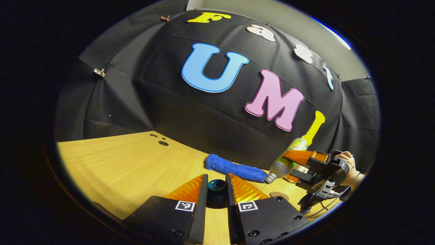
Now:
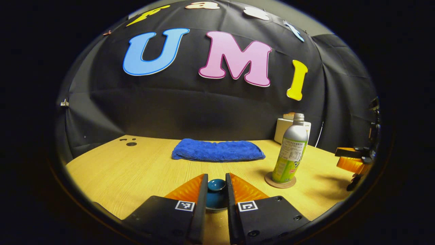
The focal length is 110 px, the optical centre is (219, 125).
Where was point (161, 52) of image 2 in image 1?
[221, 75]
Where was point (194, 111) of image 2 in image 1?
[229, 135]
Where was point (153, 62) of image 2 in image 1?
[212, 81]
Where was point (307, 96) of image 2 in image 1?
[316, 143]
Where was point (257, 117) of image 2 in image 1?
[271, 152]
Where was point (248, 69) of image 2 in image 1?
[280, 114]
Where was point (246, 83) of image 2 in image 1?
[275, 125]
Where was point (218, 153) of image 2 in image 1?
[241, 173]
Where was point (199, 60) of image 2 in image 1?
[248, 95]
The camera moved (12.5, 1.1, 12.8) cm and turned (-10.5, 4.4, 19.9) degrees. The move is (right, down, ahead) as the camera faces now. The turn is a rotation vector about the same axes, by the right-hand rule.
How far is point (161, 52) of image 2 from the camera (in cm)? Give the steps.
Same point in image 1: (221, 75)
Lens distortion: too large to triangulate
Depth by eye ≈ 36.2 cm
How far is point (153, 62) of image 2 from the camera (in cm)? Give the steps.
Same point in image 1: (212, 81)
Lens distortion: too large to triangulate
Depth by eye ≈ 37.2 cm
